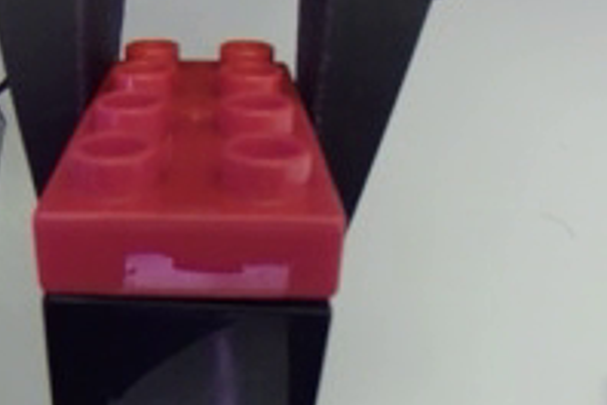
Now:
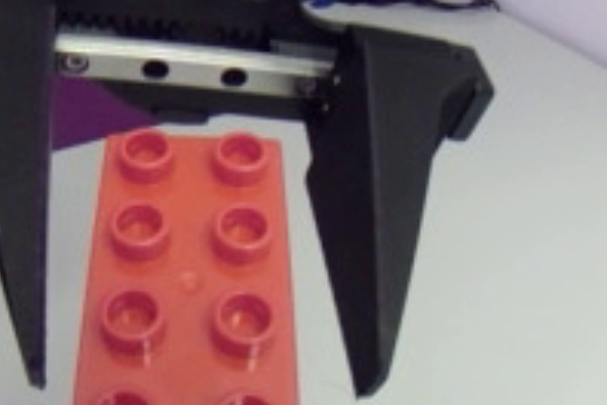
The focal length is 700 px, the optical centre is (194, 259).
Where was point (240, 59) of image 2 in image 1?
moved
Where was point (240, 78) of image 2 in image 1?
moved
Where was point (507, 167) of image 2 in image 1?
out of view
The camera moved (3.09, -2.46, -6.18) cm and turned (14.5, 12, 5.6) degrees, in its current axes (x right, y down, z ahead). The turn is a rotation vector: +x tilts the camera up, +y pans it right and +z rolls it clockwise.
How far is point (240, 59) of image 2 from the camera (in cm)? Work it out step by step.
Match in image 1: it moved, so can't triangulate
Estimated depth ≈ 16.8 cm
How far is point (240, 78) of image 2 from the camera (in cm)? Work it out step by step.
Match in image 1: it moved, so can't triangulate
Estimated depth ≈ 17.3 cm
